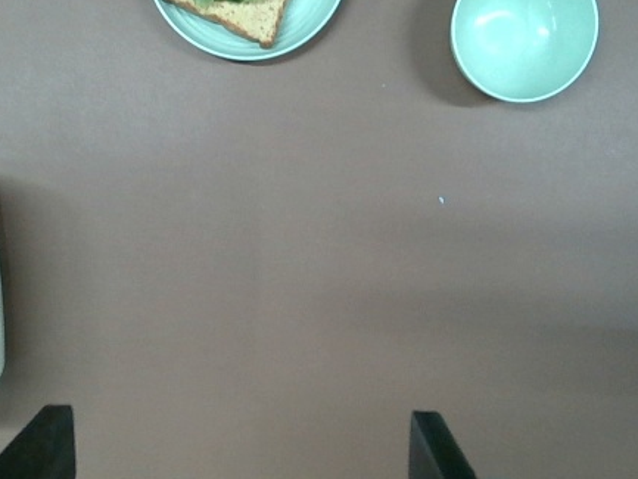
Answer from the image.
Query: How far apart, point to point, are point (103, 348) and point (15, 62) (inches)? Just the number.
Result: 12.3
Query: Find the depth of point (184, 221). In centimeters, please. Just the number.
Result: 59.1
